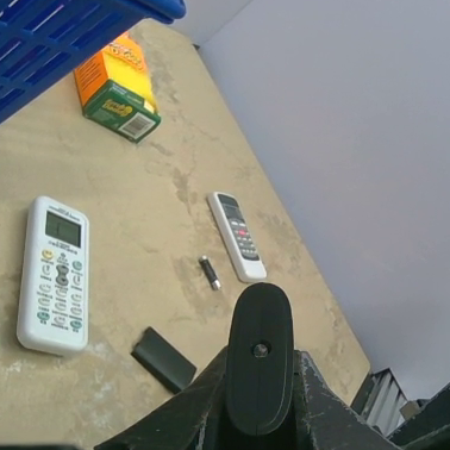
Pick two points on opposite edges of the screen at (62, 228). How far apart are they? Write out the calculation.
True span ≈ 2.9 cm
Edges: (45, 222), (80, 236)
Span in the image = sqrt((80 - 45)^2 + (236 - 222)^2) = 38 px
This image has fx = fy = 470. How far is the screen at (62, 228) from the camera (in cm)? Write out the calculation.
Distance = focal length * true span / span in the image = 470 * 2.9 / 38 = 35.9 cm
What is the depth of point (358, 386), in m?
0.776
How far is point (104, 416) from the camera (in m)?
0.353
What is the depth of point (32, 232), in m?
0.351
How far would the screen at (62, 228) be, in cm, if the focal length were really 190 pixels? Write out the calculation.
Distance = focal length * true span / span in the image = 190 * 2.9 / 38 = 14.5 cm
